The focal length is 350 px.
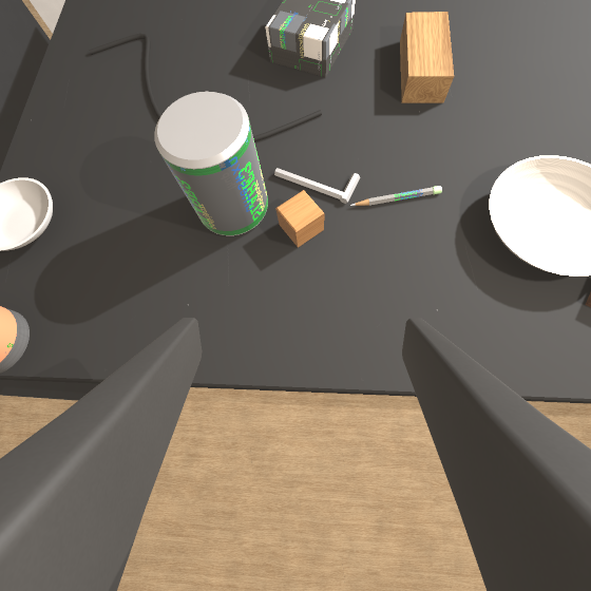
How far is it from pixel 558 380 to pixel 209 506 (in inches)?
41.71

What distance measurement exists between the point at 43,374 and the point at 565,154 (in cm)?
55.7

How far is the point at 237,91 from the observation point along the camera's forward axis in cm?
42.3

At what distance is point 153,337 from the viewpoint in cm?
32.9

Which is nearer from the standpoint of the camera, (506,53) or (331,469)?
(506,53)

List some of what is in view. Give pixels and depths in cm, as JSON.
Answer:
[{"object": "hex key", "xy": [321, 187], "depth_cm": 36.1}, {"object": "can", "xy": [214, 160], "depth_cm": 25.7}, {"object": "block", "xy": [425, 57], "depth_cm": 37.6}, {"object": "bowl", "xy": [546, 213], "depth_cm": 33.8}, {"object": "pencil", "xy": [400, 196], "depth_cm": 35.2}, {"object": "cube", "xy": [301, 218], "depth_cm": 32.2}]

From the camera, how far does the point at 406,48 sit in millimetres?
385

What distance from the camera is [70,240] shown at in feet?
1.216

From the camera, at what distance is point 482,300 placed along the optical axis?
319mm

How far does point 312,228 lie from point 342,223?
0.038 m

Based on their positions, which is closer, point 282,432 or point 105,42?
point 105,42

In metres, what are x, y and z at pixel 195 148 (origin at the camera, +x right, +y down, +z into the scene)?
(-0.074, -0.109, 0.259)

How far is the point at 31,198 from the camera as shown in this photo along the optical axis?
38.6 centimetres

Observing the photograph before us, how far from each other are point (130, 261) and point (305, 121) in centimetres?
24.5

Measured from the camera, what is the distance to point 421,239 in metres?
0.343

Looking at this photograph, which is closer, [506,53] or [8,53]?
[506,53]

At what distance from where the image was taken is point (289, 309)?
329 millimetres

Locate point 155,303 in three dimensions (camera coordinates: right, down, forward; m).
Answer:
(-0.135, 0.008, 0.340)
